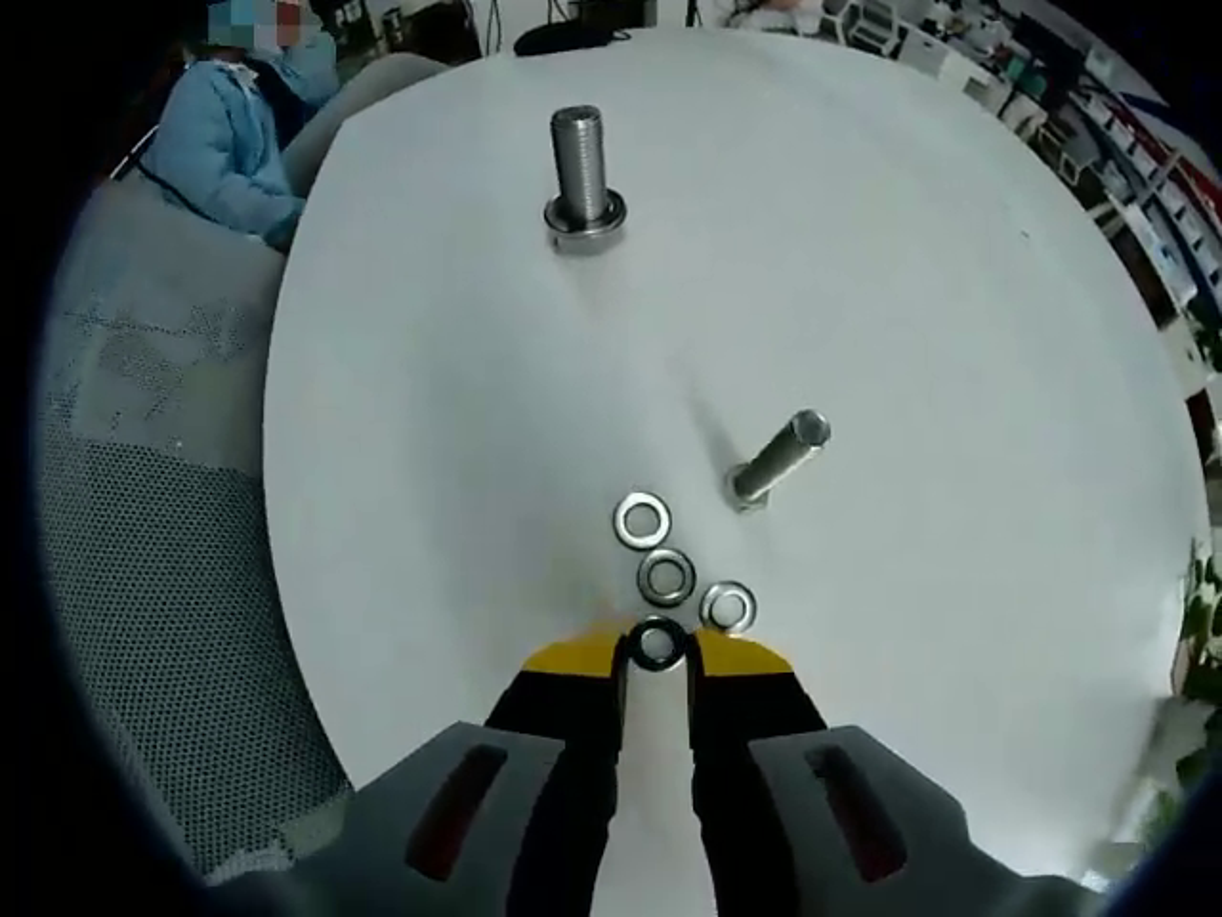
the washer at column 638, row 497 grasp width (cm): 1.9
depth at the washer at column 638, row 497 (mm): 136
